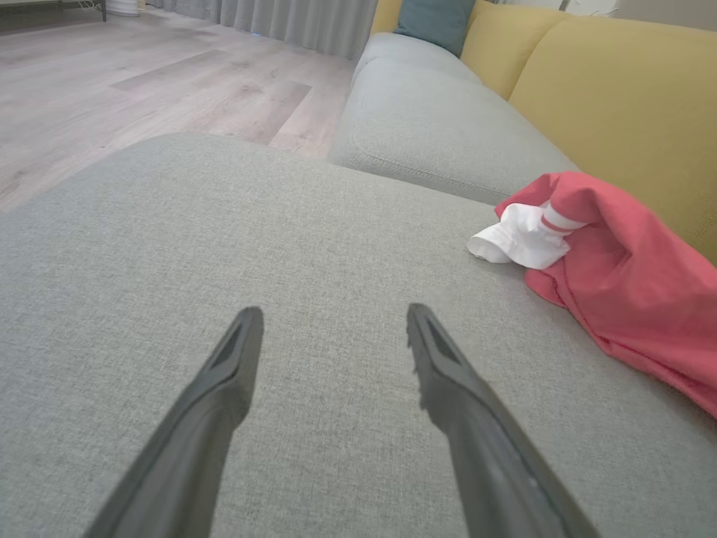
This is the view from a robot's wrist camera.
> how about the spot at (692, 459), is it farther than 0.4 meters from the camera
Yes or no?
No.
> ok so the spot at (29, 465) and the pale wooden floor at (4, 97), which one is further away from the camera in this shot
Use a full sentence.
Checking the spot at (29, 465) against the pale wooden floor at (4, 97), the farther from the camera turns out to be the pale wooden floor at (4, 97).
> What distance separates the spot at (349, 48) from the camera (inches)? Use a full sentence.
Seen from the camera, the spot at (349, 48) lies at a depth of 133.2 inches.
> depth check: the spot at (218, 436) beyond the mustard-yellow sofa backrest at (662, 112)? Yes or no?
No.
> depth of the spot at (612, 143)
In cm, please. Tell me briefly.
The spot at (612, 143) is at a depth of 85.9 centimeters.
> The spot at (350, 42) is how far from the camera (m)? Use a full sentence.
Along the camera's viewing axis, the spot at (350, 42) is 3.352 meters out.
